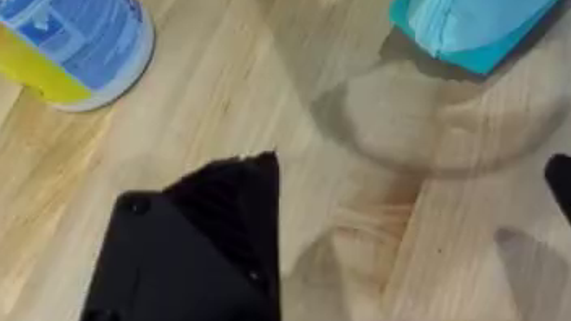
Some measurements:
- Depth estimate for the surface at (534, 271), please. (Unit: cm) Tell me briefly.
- Along the camera's viewing axis, the surface at (534, 271) is 34.0 centimetres out.
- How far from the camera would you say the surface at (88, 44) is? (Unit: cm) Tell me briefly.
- The surface at (88, 44) sits 38.3 centimetres from the camera.
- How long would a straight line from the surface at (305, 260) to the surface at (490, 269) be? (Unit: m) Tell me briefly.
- Going straight from the surface at (305, 260) to the surface at (490, 269) covers 0.109 metres.
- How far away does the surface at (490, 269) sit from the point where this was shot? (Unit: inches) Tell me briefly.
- The estimated depth of the surface at (490, 269) from the camera is 13.6 inches.
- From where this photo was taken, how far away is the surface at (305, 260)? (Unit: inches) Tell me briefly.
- From the viewpoint of this photo, the surface at (305, 260) is 14.7 inches away.
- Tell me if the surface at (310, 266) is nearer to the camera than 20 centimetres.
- No
